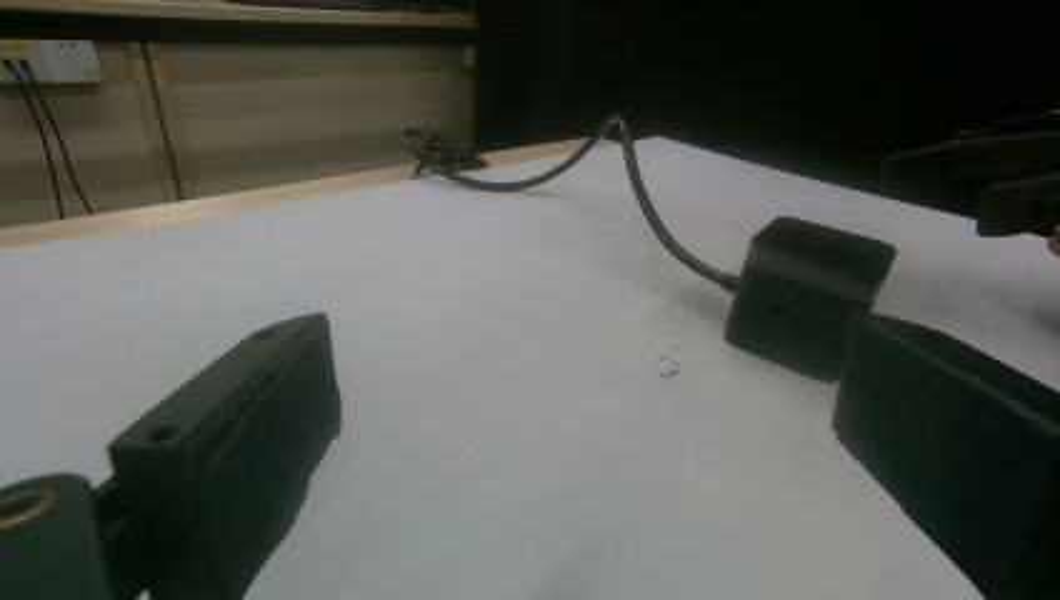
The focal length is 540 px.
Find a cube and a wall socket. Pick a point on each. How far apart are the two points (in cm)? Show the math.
Cube: at (811, 293), depth: about 24.7 cm
Wall socket: at (51, 58), depth: about 103.7 cm
Offset in the image plane: about 114.5 cm
Depth offset = 103.7 - 24.7 = 79.0 cm
Straight-line distance = sqrt(offset in the image plane^2 + depth offset^2) = sqrt(114.5^2 + 79.0^2) = 139.1 cm
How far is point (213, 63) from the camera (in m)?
1.23
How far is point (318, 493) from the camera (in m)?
0.18
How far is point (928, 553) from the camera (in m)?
0.18
